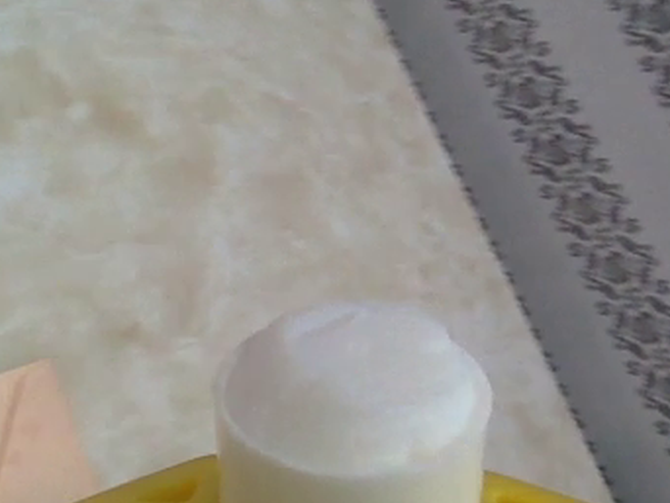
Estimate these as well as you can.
Which is nearer to the camera, would you say: the surface at [249, 323] or the glue stick seen at [351, 423]?
The glue stick seen at [351, 423].
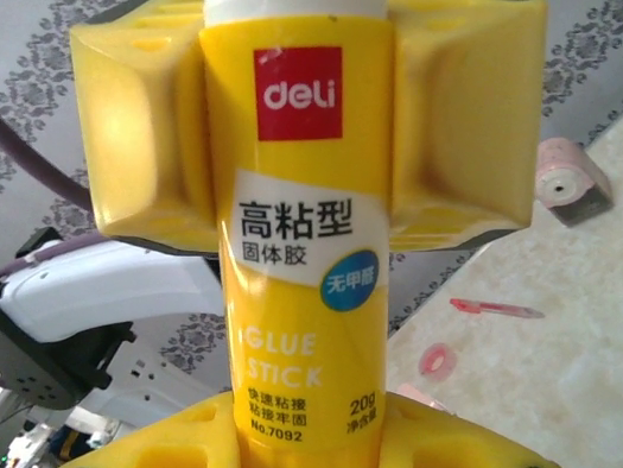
Which is nearer to the camera, would you say: the surface at [482, 346] or the surface at [494, 428]?
The surface at [494, 428].
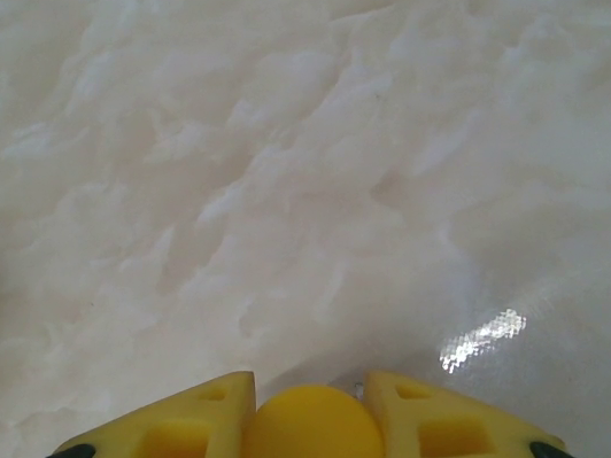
Which is nearer to the camera, would you say: the surface at [355, 428] or the surface at [504, 386]?
The surface at [355, 428].
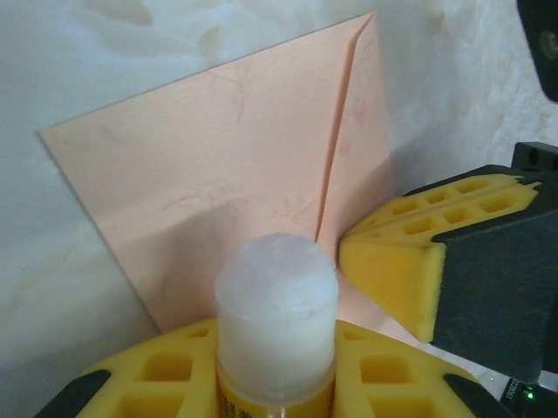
Which is nearer to the camera, would you say: the glue stick seen at [275, 296] or the surface at [120, 257]?
The glue stick seen at [275, 296].
